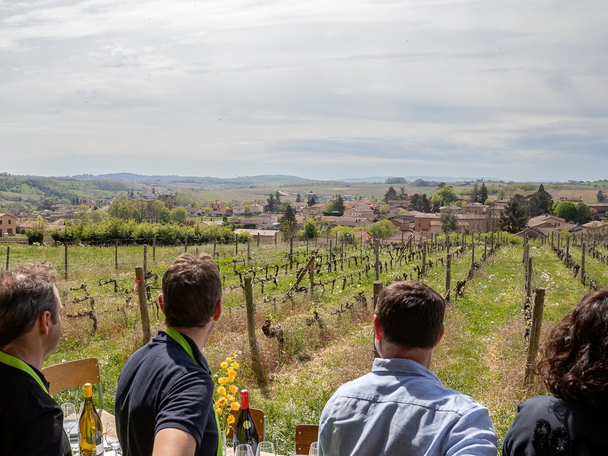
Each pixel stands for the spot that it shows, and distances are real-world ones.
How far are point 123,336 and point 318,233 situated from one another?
50413mm

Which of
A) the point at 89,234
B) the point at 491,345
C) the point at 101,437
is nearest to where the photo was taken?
the point at 101,437

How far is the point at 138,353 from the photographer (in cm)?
172

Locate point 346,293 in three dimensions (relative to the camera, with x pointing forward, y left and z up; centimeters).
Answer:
(1373, -117, -183)

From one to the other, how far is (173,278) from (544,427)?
4.34ft

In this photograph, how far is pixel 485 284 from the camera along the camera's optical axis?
55.8 ft

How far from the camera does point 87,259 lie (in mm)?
22973

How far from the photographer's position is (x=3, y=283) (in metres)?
1.56

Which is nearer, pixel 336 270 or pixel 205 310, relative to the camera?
pixel 205 310

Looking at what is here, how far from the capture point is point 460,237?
44.0m

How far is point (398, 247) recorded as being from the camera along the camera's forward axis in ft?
102

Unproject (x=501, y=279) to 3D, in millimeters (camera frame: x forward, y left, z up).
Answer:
(18915, -7294, -1929)

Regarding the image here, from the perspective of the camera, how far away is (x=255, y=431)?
8.35ft

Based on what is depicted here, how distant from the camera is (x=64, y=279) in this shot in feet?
53.3

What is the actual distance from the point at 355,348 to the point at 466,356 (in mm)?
2078

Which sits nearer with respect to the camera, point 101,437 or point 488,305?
point 101,437

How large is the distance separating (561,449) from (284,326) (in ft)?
25.9

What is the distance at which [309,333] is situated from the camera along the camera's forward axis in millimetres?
8870

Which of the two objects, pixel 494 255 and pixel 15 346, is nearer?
pixel 15 346

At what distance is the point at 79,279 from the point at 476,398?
14.6 metres

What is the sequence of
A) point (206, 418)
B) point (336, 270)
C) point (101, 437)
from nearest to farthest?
1. point (206, 418)
2. point (101, 437)
3. point (336, 270)

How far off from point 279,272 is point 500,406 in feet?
47.9

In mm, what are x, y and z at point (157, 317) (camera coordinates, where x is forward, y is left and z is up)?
(10339, 3206, -1976)
